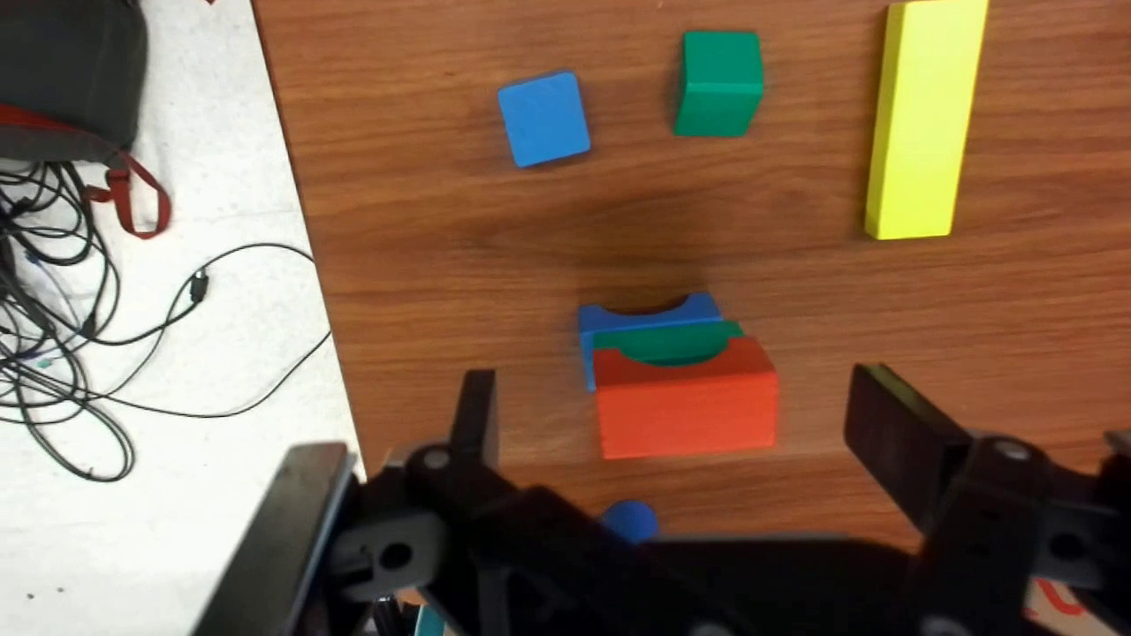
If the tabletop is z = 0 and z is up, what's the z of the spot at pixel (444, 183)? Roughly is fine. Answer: 0 inches
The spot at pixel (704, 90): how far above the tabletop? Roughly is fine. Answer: 1 inch
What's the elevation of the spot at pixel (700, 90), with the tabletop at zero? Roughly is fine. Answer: 1 inch
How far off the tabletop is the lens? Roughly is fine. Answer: 11 inches
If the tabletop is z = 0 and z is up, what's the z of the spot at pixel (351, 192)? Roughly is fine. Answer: 0 inches
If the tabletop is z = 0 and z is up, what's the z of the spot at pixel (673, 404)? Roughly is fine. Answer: 3 inches
